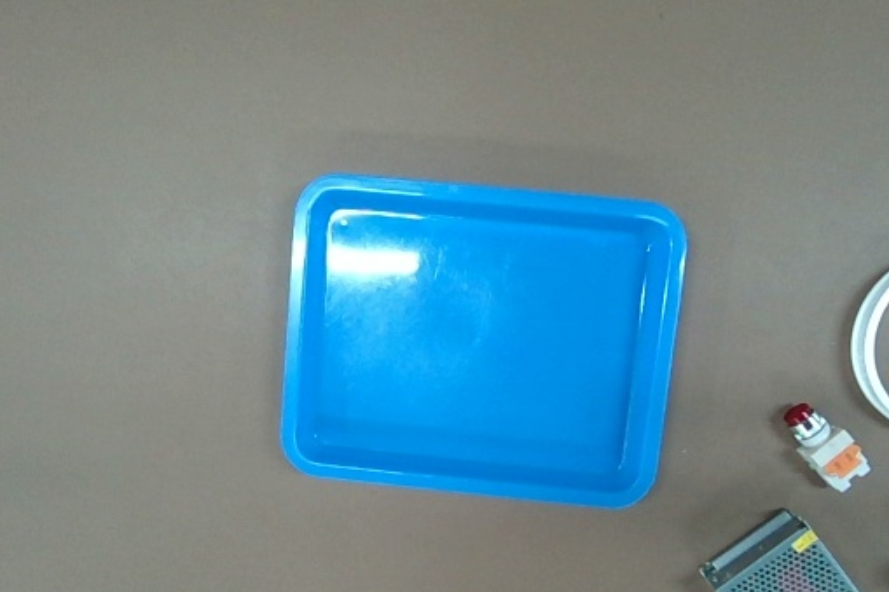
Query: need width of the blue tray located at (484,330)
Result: 0.33 m
